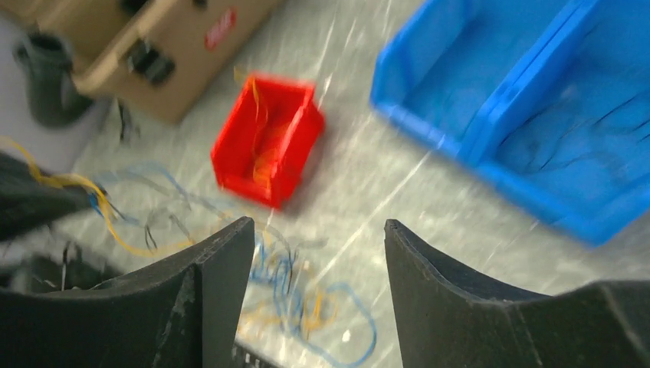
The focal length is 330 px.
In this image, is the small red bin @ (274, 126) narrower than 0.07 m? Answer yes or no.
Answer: no
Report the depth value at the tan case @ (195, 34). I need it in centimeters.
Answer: 55.8 cm
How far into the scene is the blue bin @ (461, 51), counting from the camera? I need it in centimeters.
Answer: 49.1 cm
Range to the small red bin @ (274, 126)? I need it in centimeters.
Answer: 56.2 cm
